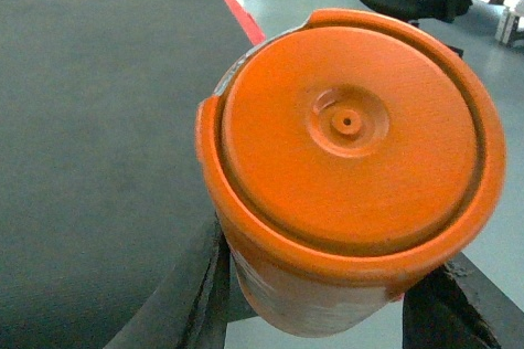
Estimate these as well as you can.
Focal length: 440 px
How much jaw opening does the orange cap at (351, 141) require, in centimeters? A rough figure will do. 4
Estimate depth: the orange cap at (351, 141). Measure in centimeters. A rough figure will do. 7
